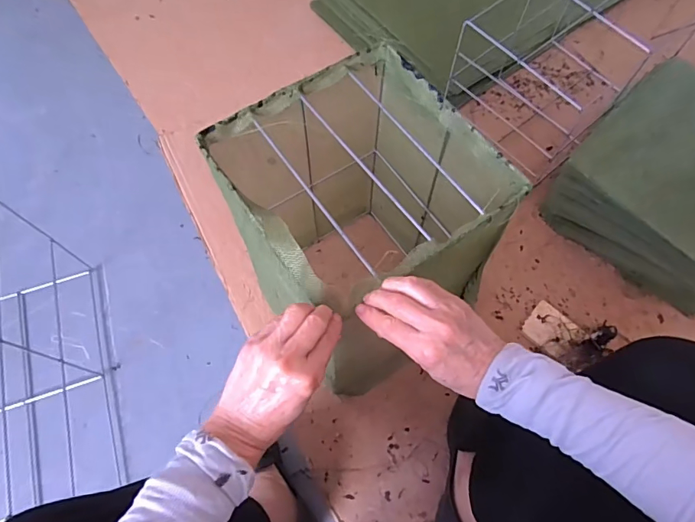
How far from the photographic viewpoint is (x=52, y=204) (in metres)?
0.939

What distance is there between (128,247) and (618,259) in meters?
0.977

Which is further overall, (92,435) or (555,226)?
(555,226)

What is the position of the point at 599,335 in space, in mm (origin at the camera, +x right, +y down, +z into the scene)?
(436, 129, 762)

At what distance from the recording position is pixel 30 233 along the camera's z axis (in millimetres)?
910

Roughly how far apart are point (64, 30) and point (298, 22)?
0.570m

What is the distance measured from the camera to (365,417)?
0.782m

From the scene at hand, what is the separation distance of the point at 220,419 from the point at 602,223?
79.7cm

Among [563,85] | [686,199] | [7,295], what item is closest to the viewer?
[686,199]

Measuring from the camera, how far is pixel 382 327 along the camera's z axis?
1.297ft

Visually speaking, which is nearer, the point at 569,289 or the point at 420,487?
the point at 420,487

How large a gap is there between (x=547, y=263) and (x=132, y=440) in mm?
825

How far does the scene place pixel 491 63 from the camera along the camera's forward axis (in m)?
1.049

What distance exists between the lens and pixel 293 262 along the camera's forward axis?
438 mm

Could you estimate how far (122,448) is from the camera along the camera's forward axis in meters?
0.770

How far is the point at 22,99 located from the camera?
106.0 centimetres

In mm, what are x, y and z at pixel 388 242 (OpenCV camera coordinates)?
(84, -38, 917)

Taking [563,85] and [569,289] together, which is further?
[563,85]

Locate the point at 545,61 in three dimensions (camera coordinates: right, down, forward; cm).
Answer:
(49.9, -50.0, 111.7)

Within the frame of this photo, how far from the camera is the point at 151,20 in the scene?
115.5 centimetres

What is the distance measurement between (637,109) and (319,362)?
78.1 cm

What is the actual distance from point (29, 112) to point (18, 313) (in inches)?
18.88

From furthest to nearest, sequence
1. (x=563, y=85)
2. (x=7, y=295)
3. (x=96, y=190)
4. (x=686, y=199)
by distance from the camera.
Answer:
(x=563, y=85), (x=96, y=190), (x=7, y=295), (x=686, y=199)
